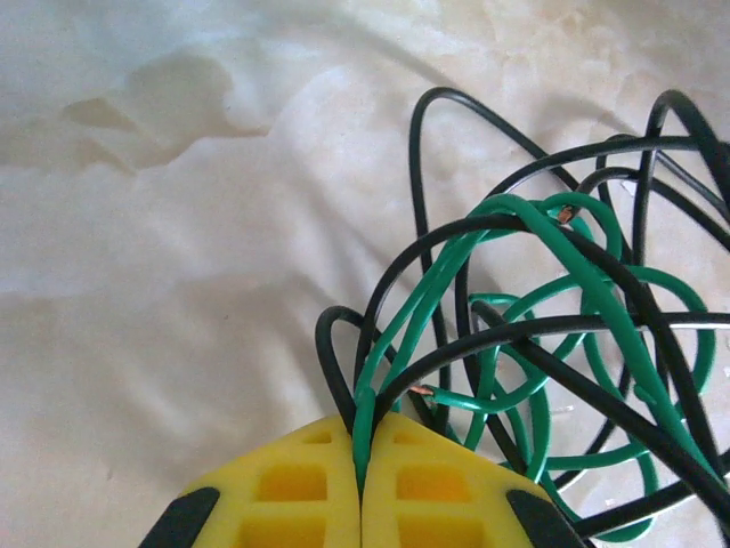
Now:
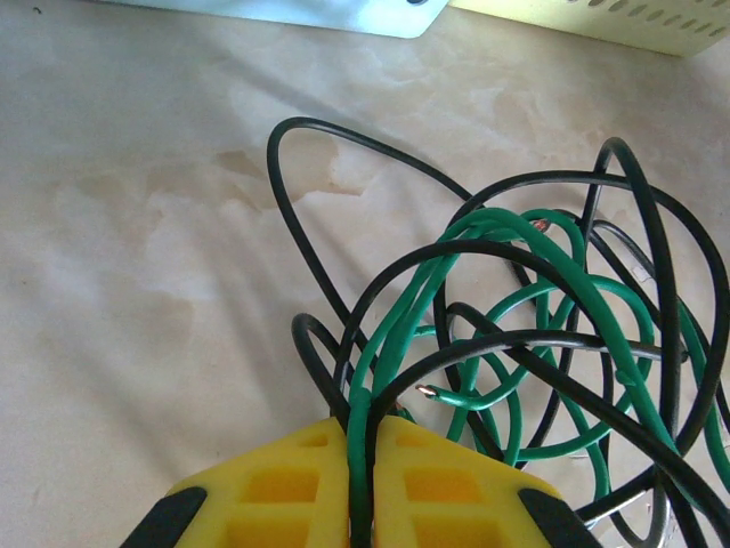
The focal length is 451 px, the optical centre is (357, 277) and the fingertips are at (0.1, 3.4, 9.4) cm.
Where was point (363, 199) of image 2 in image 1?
[271, 140]
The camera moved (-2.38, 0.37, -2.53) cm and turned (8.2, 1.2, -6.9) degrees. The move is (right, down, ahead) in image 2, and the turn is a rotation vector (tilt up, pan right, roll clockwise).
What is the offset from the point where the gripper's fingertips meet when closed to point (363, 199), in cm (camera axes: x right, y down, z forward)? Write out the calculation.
In image 1: (271, 140)
Lens distortion: small
Corrected for the turn = (271, 140) rotated by (-8.2, -1.2, 6.9) degrees = (277, 198)
Shift in x = 277 − 363 = -86 px
Pixels from centre = 277 − 357 = -80 px
Depth = (focal length × move right − pixels from centre × move ahead) ÷ shift = (451 × (-2.38) − (-80) × (-2.53)) ÷ (-86) = (-1073.38 − 202.4) ÷ (-86) = -1275.78 ÷ (-86) = 14.8 cm
Right of the camera = (x − centre x) × depth ÷ focal length = (363 − 357) × 14.8 ÷ 451 = 0.2 cm
Down from the camera = (y − centre y) × depth ÷ focal length = (199 − 277) × 14.8 ÷ 451 = -2.6 cm
From the fingertips = (right, down, depth) − fingertips = (0.2, -2.6, 14.8) − (0.1, 3.4, 9.4) = (0.1, -6.0, 5.4) cm
Between the fingers? no
